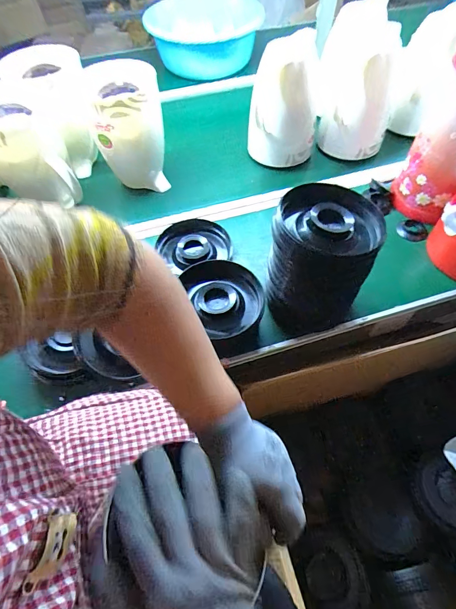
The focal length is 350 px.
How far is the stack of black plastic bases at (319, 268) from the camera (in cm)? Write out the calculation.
Edge pixels: (319, 183), (319, 332)
Physical size: about 24.2 cm
Apparent size = 332 - 183 = 149 px
Distance from the camera = focal length * physical size / apparent size = 350 * 24.2 / 149 = 56.8 cm
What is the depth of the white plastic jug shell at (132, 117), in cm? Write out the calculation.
Edge pixels: (119, 58), (139, 189)
Physical size: about 29.2 cm
Apparent size = sqrt((139 - 119)^2 + (189 - 58)^2) = 133 px
Distance from the camera = focal length * physical size / apparent size = 350 * 29.2 / 133 = 76.8 cm
